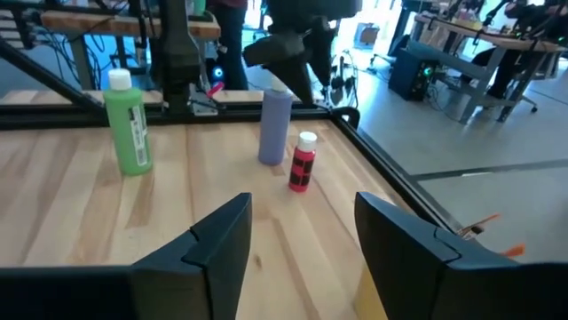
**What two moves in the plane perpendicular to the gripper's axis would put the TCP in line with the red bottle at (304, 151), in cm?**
Right by 2.3 cm, down by 9.4 cm

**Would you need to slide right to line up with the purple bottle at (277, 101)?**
No

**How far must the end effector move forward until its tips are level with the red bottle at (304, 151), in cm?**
Approx. 32.7 cm

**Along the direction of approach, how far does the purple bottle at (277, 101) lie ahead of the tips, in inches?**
Approx. 15.0 in

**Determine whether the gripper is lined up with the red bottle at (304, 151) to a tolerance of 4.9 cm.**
No

